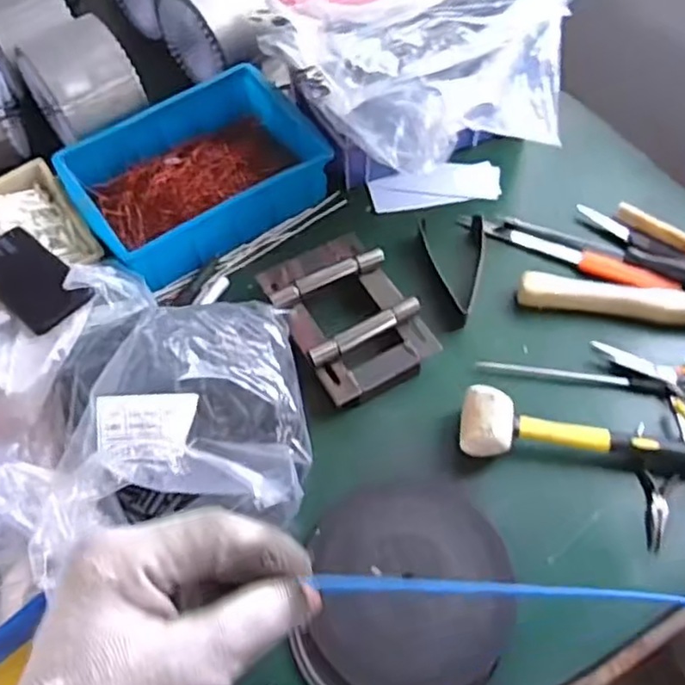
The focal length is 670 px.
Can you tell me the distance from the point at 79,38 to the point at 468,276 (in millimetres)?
566

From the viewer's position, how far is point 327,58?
0.637 m

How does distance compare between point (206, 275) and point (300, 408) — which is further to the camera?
point (206, 275)

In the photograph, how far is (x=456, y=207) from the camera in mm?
895

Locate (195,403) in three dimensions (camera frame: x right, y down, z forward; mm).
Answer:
(-139, 58, 629)

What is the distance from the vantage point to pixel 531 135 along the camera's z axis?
0.808 meters

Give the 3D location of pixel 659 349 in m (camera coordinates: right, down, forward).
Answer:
(0.365, 0.009, 0.772)

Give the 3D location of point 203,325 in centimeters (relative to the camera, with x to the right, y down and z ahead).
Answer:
(-14.4, -1.7, 68.9)

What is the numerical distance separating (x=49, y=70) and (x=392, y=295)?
511 millimetres

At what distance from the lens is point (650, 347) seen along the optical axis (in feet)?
2.535

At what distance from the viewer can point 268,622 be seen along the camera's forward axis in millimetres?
219

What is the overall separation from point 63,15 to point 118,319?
1.605 feet

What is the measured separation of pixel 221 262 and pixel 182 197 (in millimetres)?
98

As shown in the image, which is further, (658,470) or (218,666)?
(658,470)

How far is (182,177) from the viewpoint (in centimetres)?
87.1

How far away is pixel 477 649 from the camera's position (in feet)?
1.925

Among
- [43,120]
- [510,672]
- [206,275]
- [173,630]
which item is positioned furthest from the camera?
[43,120]

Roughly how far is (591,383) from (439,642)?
331mm

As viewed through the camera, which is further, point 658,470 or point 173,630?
point 658,470

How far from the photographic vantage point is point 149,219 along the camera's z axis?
2.751 feet

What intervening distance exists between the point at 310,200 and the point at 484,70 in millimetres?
258

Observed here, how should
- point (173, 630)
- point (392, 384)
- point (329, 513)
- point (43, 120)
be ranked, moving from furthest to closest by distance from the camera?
point (43, 120), point (392, 384), point (329, 513), point (173, 630)

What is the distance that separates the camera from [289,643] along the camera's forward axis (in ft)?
1.960
